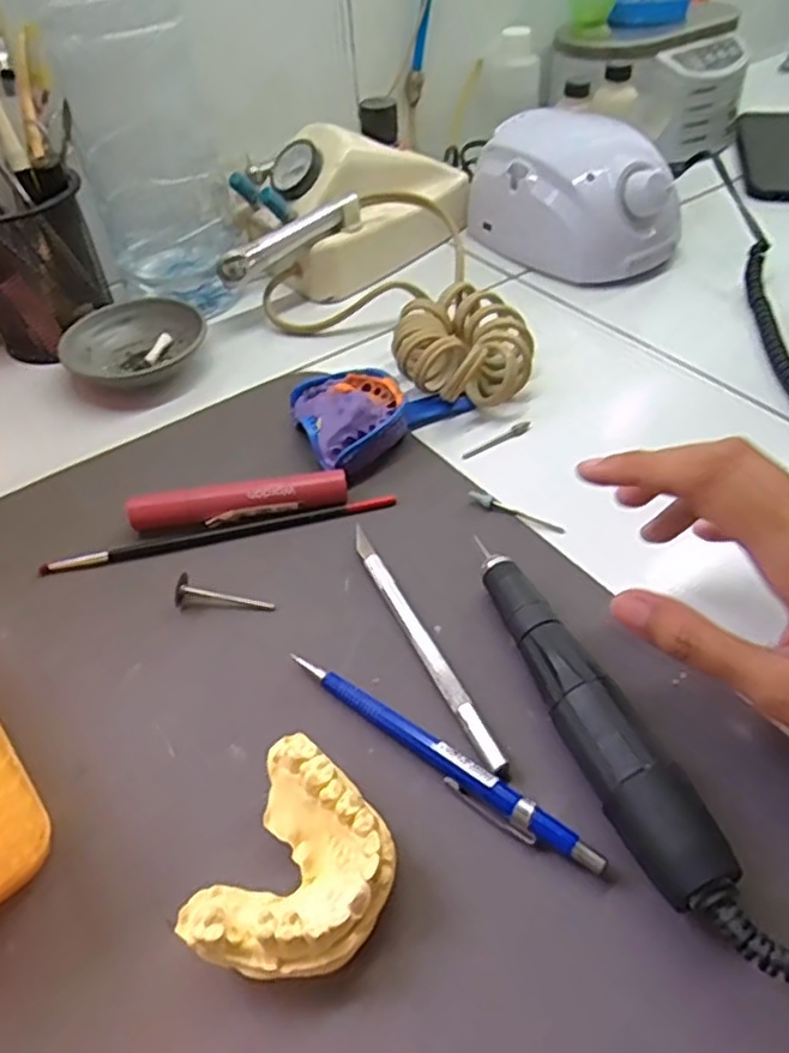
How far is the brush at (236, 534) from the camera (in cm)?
36.4
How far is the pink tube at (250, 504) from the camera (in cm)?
36.7
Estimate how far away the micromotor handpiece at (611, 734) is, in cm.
27.5
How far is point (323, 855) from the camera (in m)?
0.227
